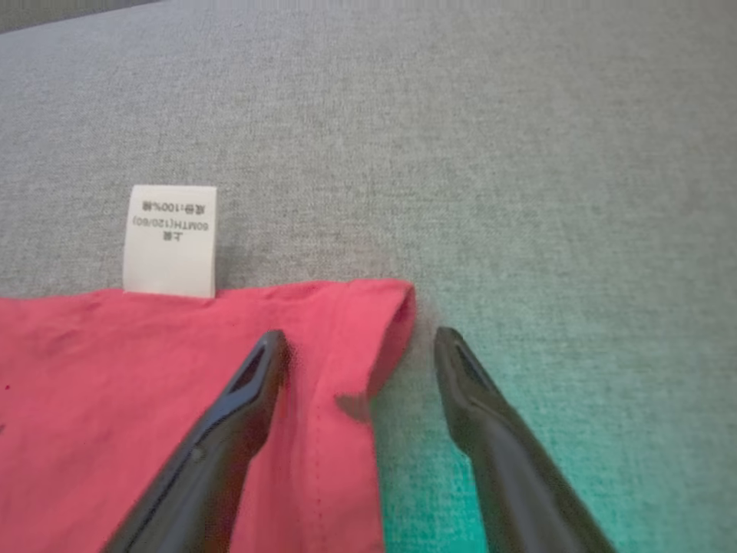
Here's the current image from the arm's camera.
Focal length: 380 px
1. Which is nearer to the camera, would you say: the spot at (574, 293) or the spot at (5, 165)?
I'd say the spot at (574, 293).
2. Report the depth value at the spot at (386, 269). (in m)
Depth: 0.11 metres.
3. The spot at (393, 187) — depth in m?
The spot at (393, 187) sits about 0.13 metres away.
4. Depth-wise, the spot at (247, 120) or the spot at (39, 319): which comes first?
Pretty sure it's the spot at (39, 319).
